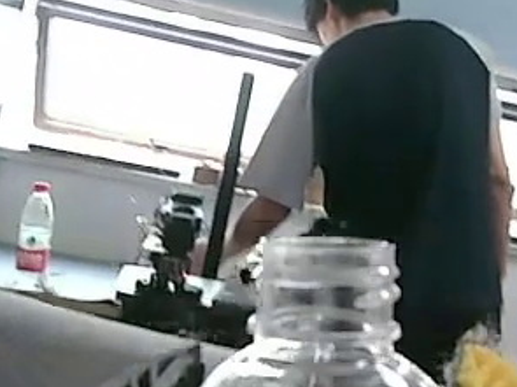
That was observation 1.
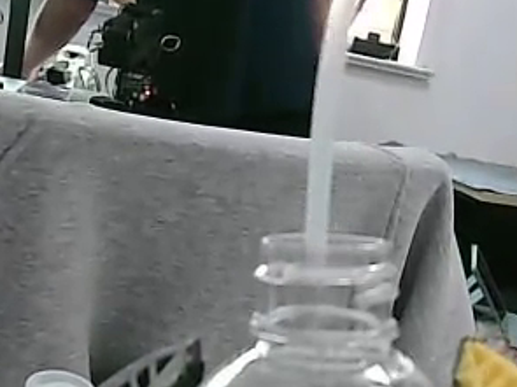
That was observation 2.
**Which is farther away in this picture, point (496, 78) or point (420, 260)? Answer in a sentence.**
Ranking point (496, 78) and point (420, 260) by depth, the farther comes out as point (496, 78).

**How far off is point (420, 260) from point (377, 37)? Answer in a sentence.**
The vector from point (377, 37) to point (420, 260) has a length of 7.3 feet.

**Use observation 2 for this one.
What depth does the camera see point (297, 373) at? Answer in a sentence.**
Looking through the camera, point (297, 373) is about 0.3 feet away.

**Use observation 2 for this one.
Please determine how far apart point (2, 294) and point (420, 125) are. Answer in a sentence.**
A string stretched from point (2, 294) to point (420, 125) would measure 7.8 feet.

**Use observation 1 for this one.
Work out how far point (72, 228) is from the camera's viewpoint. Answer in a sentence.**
Point (72, 228) has a depth from the camera of 7.3 feet.

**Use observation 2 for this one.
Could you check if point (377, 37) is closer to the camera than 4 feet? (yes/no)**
No.

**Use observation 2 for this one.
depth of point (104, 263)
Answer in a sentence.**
The distance from the camera to point (104, 263) is 1.5 feet.

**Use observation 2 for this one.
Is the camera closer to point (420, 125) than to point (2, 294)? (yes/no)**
No.

